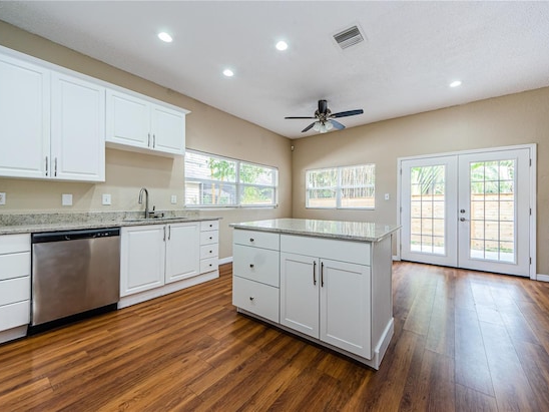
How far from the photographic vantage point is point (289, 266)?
2.01m

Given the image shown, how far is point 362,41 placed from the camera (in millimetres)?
2410

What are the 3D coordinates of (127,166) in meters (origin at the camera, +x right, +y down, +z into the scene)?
(-1.93, -0.52, 3.30)

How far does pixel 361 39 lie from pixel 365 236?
2111mm

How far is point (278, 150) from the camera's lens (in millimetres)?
5759

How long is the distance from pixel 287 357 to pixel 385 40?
3.11 m

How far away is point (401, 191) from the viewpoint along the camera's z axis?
14.4 feet

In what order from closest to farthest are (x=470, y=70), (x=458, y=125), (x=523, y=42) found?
1. (x=523, y=42)
2. (x=470, y=70)
3. (x=458, y=125)

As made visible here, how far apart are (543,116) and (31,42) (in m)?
6.45

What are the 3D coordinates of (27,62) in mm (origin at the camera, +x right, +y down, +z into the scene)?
(-2256, -1320, 2358)

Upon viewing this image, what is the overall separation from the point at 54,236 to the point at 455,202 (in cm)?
532

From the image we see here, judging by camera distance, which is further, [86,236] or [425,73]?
[425,73]

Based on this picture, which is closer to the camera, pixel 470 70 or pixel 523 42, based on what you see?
pixel 523 42

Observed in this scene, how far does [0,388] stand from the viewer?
157cm

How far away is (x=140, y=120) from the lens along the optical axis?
10.1 ft

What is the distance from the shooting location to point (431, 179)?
13.3ft

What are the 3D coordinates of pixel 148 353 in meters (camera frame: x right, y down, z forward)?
(-0.95, 1.13, 1.88)

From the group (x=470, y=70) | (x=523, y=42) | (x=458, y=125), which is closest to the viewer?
(x=523, y=42)

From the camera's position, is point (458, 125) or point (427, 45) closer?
point (427, 45)

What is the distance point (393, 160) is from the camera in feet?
14.7

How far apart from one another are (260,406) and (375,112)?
451 centimetres

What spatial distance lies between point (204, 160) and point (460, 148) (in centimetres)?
443

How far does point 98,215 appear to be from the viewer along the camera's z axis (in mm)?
3033
